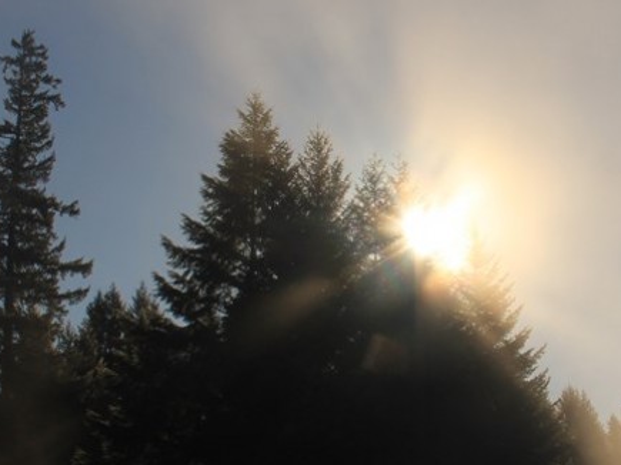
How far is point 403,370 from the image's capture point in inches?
1042

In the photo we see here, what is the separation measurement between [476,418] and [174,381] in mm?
8775

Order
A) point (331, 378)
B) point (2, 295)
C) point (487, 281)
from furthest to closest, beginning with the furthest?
1. point (2, 295)
2. point (487, 281)
3. point (331, 378)

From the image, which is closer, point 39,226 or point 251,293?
point 251,293

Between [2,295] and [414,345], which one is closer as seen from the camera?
[414,345]

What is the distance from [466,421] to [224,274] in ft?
26.9

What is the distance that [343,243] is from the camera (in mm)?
26888

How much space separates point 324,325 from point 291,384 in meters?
2.03

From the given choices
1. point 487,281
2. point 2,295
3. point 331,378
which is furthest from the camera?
point 2,295

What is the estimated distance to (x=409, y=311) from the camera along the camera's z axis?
89.6 ft

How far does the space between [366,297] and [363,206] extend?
421 centimetres

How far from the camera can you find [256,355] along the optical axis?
24.1 m

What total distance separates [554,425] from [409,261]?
270 inches

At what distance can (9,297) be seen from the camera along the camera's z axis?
123 feet

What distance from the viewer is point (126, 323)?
26591mm

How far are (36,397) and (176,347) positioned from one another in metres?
17.7

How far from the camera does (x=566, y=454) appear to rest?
2789 cm

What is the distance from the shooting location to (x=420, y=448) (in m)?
25.8

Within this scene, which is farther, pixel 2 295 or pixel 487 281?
pixel 2 295

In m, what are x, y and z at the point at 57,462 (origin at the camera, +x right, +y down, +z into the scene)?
(-11.20, 10.36, 42.28)

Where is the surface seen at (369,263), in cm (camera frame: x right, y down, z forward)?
(185, 97, 2868)

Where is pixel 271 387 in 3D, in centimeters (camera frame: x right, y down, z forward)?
(-98, 404, 2395)

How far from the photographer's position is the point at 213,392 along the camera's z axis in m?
24.0
